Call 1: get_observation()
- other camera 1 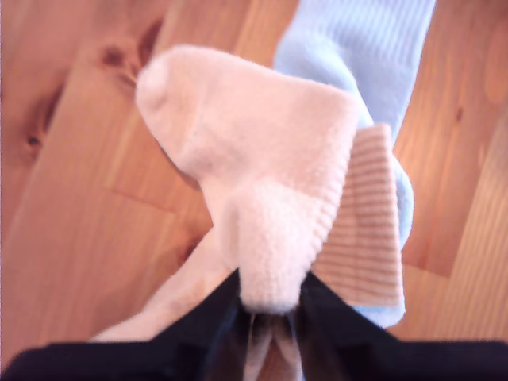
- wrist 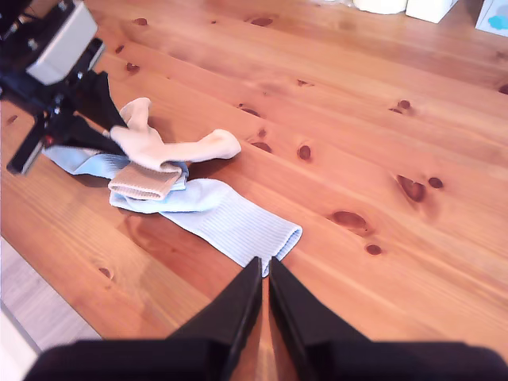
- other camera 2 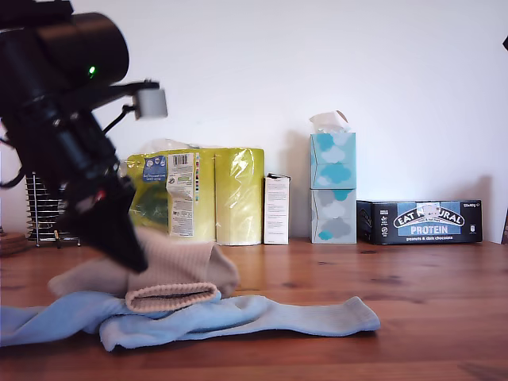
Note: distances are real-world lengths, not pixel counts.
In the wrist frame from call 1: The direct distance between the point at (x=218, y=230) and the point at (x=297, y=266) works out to 0.094 m.
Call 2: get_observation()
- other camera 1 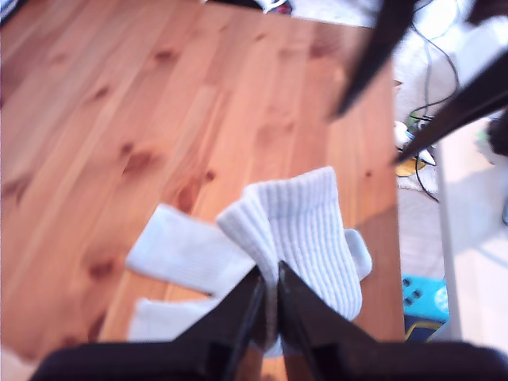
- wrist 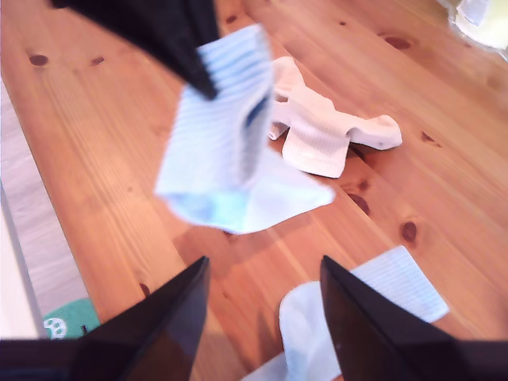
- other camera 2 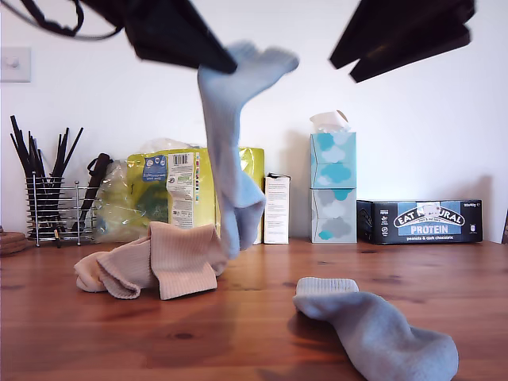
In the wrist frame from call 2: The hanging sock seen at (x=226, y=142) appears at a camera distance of 0.158 m.
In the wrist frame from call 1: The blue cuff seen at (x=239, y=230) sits 0.381 m from the camera.
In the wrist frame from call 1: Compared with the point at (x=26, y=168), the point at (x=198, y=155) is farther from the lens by 0.080 m.
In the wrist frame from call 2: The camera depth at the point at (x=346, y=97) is 0.478 m.
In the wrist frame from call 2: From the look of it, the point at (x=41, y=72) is 0.498 m from the camera.
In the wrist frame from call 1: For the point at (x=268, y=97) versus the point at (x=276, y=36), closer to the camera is the point at (x=268, y=97).
